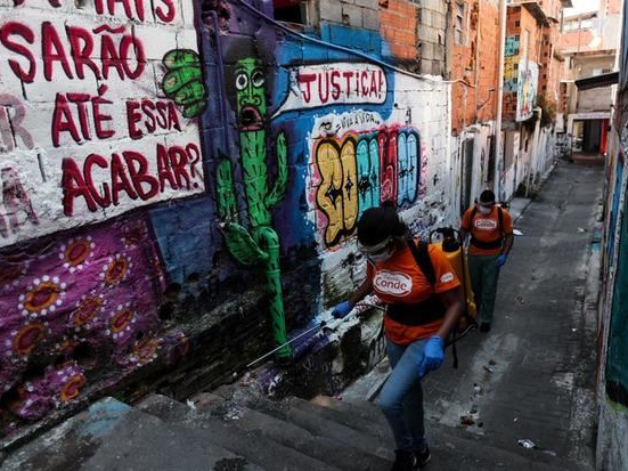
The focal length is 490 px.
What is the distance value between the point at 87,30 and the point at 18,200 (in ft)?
3.46

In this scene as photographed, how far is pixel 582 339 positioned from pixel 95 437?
19.5ft

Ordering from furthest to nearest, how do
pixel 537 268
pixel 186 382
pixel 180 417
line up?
pixel 537 268, pixel 186 382, pixel 180 417

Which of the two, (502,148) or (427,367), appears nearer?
(427,367)

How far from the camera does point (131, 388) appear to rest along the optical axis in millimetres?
3293

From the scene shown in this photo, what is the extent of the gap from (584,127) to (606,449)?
36.6 meters

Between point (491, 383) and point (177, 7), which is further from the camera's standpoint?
point (491, 383)

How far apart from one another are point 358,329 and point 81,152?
3.60 m

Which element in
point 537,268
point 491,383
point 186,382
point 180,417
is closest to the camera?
point 180,417

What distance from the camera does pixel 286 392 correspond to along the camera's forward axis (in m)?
4.42

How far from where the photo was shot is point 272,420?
11.0 feet

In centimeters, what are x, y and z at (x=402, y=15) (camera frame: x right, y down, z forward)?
(117, -289, 636)

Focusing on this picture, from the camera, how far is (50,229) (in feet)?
9.08

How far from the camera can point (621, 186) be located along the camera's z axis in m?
3.84

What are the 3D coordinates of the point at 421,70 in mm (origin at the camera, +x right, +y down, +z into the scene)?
(1569, -2420, 7085)

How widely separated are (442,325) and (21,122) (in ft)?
8.43

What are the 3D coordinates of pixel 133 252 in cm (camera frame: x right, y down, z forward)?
(-120, 11, 324)

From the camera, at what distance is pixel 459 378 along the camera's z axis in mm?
5514

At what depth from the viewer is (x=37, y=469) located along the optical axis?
252 cm

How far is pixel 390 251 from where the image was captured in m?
2.87

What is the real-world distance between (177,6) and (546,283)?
25.4ft

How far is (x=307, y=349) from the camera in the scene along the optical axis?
4.77m
